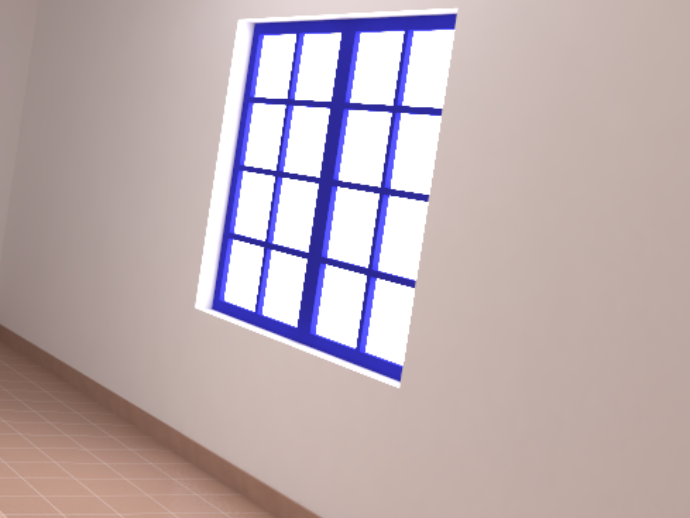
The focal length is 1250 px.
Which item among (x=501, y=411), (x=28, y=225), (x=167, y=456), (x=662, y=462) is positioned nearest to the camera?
(x=662, y=462)

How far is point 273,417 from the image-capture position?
5453mm

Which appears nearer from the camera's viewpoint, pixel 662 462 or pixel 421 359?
pixel 662 462

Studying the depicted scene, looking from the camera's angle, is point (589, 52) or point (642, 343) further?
point (589, 52)

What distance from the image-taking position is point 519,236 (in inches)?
168

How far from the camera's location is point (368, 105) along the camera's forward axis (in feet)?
17.2

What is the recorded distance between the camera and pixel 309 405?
522 centimetres

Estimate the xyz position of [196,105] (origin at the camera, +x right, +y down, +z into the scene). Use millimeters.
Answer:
(-758, -787, 6337)

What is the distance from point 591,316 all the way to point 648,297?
23cm

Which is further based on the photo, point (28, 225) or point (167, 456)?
point (28, 225)

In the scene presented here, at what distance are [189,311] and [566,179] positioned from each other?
2615 mm

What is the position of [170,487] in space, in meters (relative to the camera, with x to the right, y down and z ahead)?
(-0.77, 1.00, 5.50)

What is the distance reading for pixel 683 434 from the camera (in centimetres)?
363

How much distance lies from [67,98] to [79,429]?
8.23 ft

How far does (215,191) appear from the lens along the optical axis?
241 inches

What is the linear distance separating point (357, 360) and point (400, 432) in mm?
509

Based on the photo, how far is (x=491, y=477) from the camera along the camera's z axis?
427 cm

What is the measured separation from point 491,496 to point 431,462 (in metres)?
0.34

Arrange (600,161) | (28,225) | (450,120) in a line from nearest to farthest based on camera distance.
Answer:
1. (600,161)
2. (450,120)
3. (28,225)

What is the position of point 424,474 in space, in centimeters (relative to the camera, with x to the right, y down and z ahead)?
(28, 77, 457)

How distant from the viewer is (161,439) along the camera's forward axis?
629cm

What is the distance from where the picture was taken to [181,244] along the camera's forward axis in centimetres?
634

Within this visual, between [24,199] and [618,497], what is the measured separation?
5.53m
